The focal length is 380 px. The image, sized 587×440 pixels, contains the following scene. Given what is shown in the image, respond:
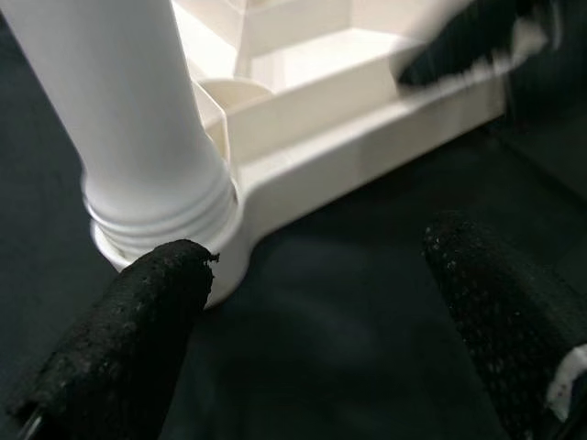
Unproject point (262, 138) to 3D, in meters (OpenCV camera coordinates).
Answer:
(-0.020, -0.045, 0.214)

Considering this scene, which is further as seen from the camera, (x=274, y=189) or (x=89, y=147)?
(x=274, y=189)

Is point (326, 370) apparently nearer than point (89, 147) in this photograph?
No

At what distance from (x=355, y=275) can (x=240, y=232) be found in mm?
56

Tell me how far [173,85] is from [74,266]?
0.10 m

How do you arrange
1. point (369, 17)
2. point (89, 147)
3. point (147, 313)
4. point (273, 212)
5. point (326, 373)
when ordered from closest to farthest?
point (147, 313), point (89, 147), point (326, 373), point (273, 212), point (369, 17)

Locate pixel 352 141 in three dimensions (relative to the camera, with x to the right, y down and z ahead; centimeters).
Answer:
(2.6, -3.6, 17.9)

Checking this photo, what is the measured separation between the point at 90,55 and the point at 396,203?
153 mm

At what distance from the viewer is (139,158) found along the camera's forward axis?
10.4 cm

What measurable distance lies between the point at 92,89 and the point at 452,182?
0.589 feet

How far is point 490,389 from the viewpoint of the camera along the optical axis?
0.235ft

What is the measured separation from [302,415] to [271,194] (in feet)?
0.29

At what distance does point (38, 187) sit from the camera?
0.598 ft

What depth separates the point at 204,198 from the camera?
122 millimetres

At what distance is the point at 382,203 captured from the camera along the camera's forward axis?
196 millimetres

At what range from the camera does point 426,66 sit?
5.48 inches

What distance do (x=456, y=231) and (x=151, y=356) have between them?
0.07 meters

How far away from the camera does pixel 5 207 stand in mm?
172

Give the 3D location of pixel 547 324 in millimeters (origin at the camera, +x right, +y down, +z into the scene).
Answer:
(39, 17, 58)

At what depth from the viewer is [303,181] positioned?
0.577ft

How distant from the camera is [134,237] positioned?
0.12 meters

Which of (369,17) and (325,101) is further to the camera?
(369,17)

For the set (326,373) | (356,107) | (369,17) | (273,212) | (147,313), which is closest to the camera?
(147,313)
